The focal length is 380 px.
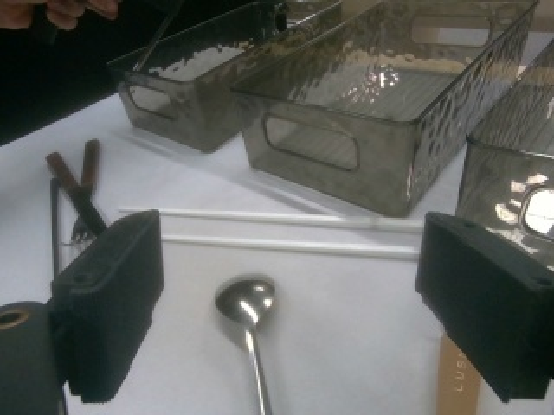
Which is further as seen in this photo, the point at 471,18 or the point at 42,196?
the point at 471,18

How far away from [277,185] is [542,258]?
186mm

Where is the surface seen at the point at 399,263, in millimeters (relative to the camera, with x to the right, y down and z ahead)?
(76, 35, 240)

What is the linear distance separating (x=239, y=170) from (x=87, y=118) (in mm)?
282

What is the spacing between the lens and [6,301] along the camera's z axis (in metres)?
0.26

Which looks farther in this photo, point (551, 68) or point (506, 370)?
point (551, 68)

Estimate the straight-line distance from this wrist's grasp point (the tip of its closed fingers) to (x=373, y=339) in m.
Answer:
0.12

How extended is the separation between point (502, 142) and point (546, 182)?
85 mm

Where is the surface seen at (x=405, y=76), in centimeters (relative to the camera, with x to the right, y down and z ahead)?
(14.9, -15.2, 44.6)

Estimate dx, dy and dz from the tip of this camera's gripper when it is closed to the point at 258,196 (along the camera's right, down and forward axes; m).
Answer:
(-0.018, -0.016, 0.200)

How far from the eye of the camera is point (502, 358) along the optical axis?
74 millimetres

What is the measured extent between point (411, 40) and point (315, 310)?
36.3 centimetres

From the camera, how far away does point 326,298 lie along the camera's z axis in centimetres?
22.7

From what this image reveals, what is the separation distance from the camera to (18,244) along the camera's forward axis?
306 millimetres

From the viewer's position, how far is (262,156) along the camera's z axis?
1.066ft

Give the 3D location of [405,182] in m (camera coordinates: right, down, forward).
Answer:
(0.083, -0.016, 0.249)

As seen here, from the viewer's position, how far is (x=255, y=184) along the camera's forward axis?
0.33 metres

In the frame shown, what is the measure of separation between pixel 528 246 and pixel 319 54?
0.26 metres

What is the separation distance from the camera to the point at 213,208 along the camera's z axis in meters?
0.31

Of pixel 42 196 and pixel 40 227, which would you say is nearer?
pixel 40 227

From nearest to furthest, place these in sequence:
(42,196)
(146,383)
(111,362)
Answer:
1. (111,362)
2. (146,383)
3. (42,196)

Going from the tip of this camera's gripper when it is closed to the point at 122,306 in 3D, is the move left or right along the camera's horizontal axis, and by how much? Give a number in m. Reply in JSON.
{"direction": "left", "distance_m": 0.033}

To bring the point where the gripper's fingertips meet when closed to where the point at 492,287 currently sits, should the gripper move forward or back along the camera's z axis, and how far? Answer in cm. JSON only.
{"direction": "back", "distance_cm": 3.7}

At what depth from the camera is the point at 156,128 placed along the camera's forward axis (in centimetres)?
41.8

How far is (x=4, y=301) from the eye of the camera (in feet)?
0.85

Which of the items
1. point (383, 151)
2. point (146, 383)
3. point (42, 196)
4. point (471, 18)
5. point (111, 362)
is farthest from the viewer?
point (471, 18)
